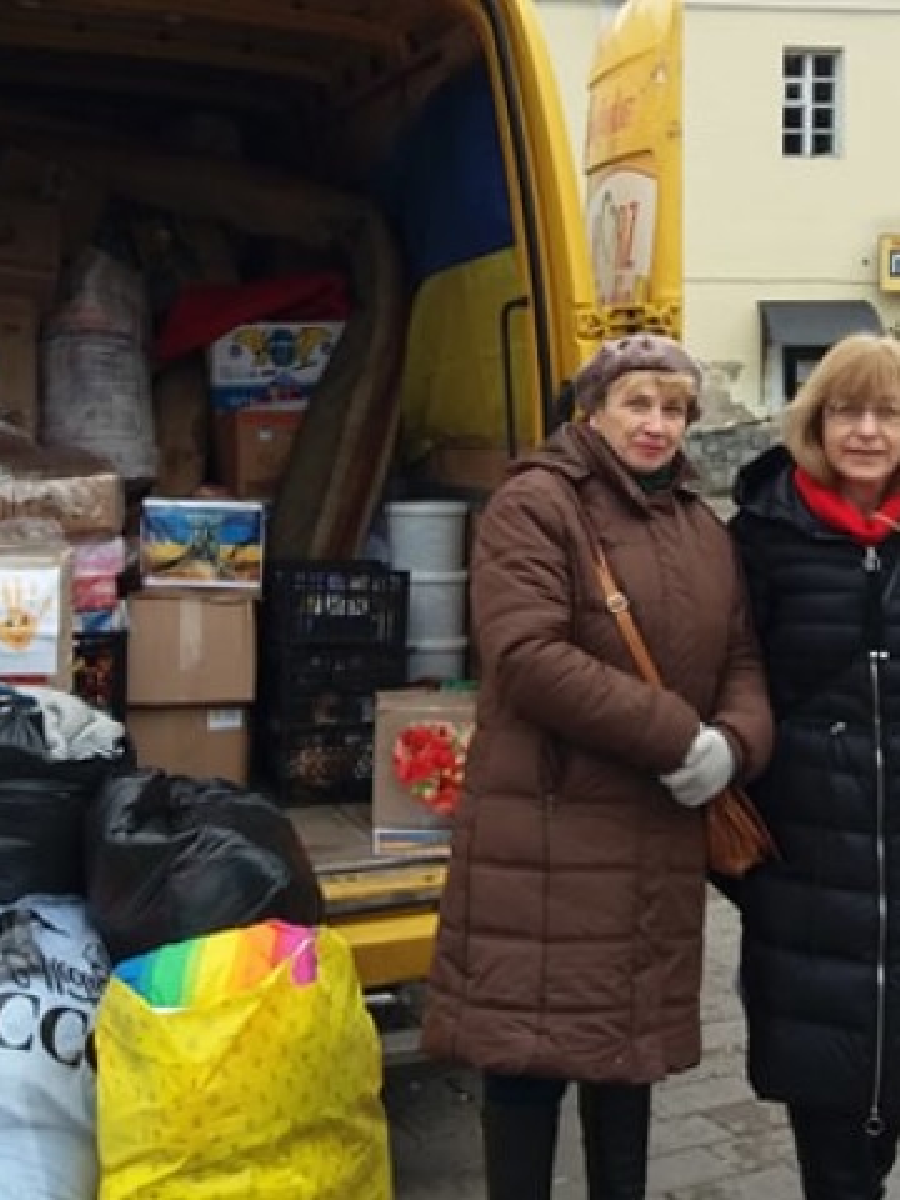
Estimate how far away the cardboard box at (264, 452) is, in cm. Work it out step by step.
Edges: (259, 405), (259, 499)
Actual span ≈ 29.2 cm
Span in pixels = 499 - 405 = 94 px
Focal length ≈ 1750 px
Depth = focal length × actual span / span in pixels = 1750 × 29.2 / 94 = 543.6 cm
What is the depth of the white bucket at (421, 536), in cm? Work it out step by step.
Edges: (387, 536), (466, 536)
Actual span ≈ 22.4 cm
Span in pixels = 466 - 387 = 79 px
Depth = focal length × actual span / span in pixels = 1750 × 22.4 / 79 = 496.2 cm
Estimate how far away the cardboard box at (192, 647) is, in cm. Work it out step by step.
Edges: (127, 647), (257, 647)
Actual span ≈ 33.0 cm
Span in pixels = 257 - 127 = 130 px
Depth = focal length × actual span / span in pixels = 1750 × 33.0 / 130 = 444.2 cm
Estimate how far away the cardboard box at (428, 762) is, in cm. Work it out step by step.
Edges: (426, 688), (418, 848)
Actual span ≈ 37.4 cm
Span in pixels = √((426 - 418)² + (848 - 688)²) = 160 px
Depth = focal length × actual span / span in pixels = 1750 × 37.4 / 160 = 409.1 cm
